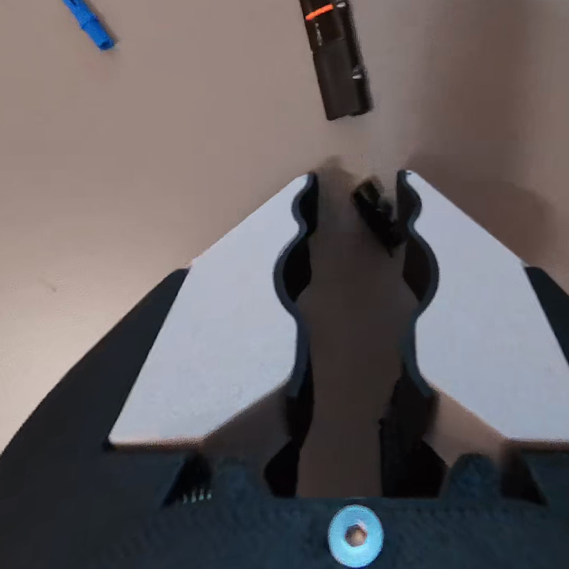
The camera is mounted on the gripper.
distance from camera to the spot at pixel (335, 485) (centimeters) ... 16.7
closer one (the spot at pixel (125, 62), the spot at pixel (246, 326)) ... spot at pixel (246, 326)
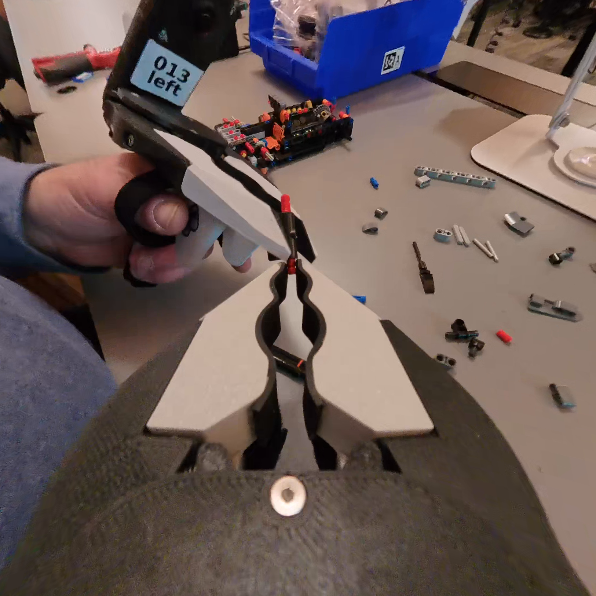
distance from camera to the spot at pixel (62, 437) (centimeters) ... 14.5
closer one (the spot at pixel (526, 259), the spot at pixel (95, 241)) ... spot at pixel (95, 241)
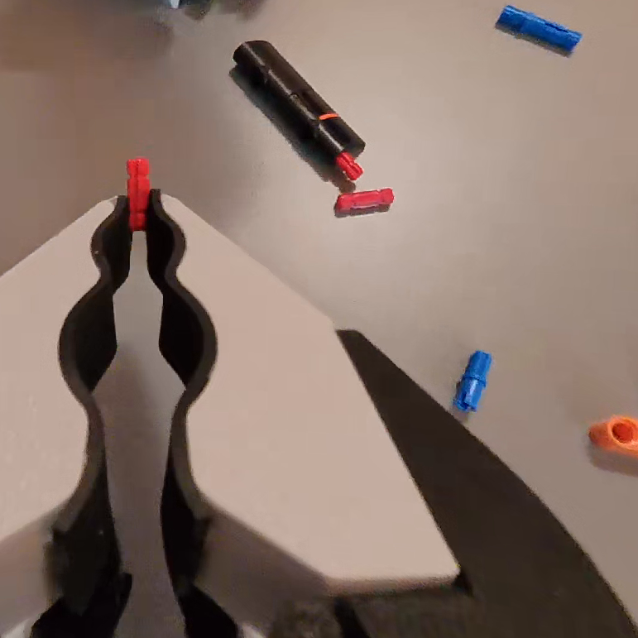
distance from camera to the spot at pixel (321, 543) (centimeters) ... 7.1
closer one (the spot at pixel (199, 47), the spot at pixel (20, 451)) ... spot at pixel (20, 451)
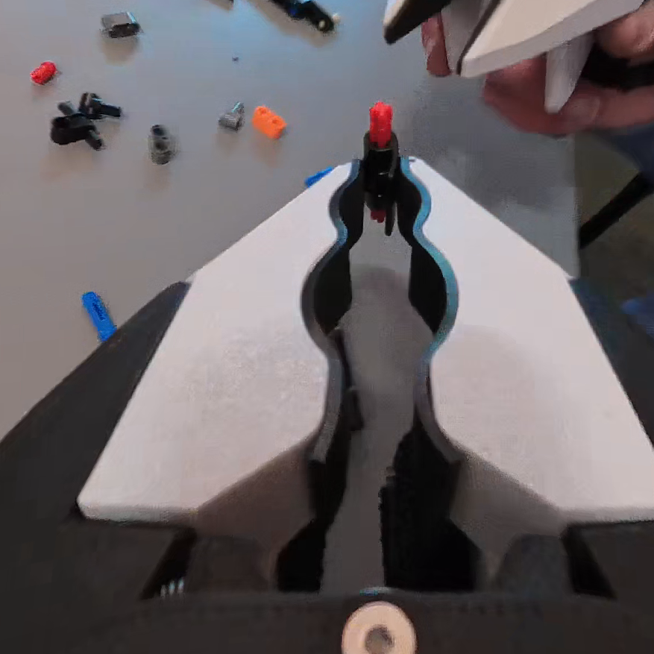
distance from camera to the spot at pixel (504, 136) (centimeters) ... 34.1
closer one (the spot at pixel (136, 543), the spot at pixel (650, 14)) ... spot at pixel (136, 543)
